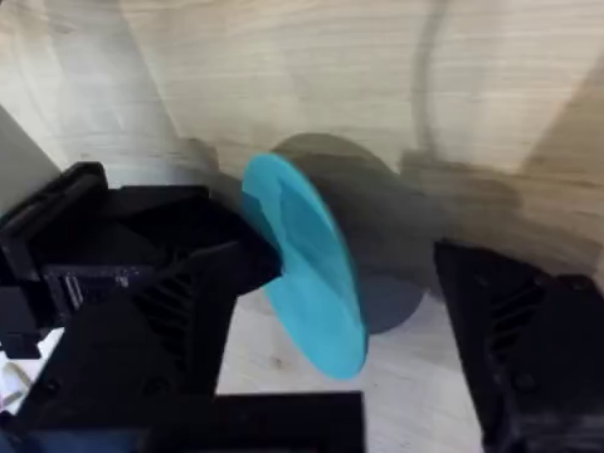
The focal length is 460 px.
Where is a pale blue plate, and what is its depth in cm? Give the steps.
Location: (313, 291)
Endpoints: (274, 155), (338, 378)
Apparent size = √((338 - 274)² + (378 - 155)²) = 232 px
True size ≈ 11.1 cm
Depth = focal length × true size / apparent size = 460 × 11.1 / 232 = 22.0 cm
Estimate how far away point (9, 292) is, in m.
0.201
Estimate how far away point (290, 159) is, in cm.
23.6
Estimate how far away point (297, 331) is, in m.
0.257
